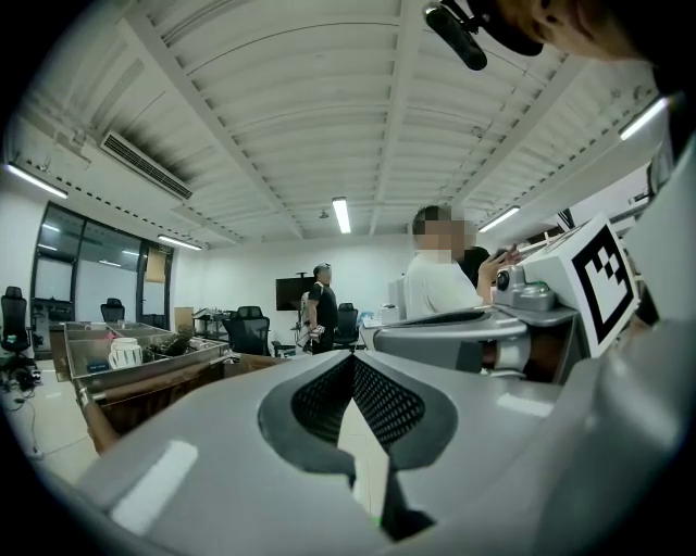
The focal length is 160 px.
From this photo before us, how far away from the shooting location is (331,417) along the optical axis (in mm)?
77

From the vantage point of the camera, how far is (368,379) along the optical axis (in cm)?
8.8

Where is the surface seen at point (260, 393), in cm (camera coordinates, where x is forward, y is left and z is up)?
(5.5, 3.8, -5.4)

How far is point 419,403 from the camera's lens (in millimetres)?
54

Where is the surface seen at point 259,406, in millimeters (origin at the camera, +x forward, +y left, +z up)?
(47, 34, -53)

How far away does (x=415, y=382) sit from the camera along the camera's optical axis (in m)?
0.06

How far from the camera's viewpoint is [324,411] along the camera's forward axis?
2.90 inches

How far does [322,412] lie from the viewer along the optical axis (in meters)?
0.07

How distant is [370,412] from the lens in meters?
0.08

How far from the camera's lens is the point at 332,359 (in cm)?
9.2

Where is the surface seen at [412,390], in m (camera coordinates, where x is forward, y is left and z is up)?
(0.059, -0.027, -0.054)

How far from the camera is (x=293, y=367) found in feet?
0.26
